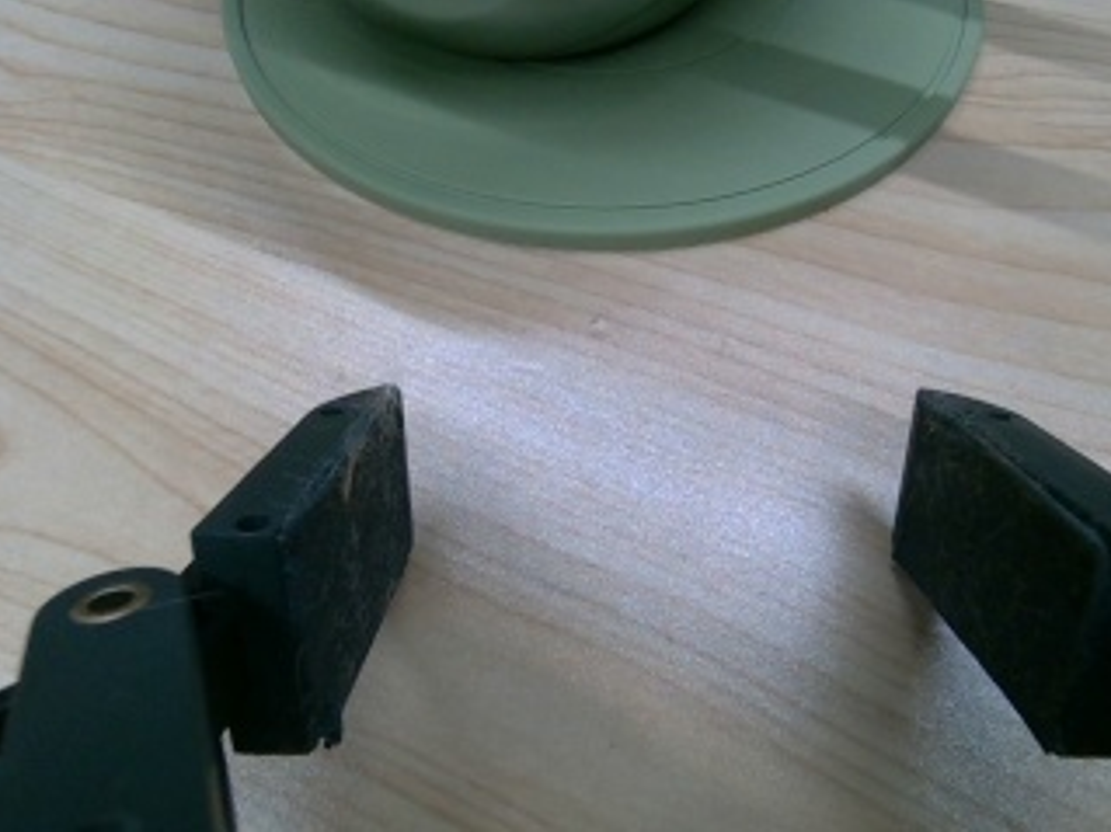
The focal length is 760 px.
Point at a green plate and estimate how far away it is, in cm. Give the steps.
Position in the image: (680, 140)
Opposite edges: (273, 121), (938, 121)
Apparent span = 938 - 273 = 665 px
Actual span ≈ 12.5 cm
Depth = focal length * actual span / apparent span = 760 * 12.5 / 665 = 14.3 cm
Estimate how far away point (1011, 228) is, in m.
0.134
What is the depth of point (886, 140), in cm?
13.9
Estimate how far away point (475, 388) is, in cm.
11.8
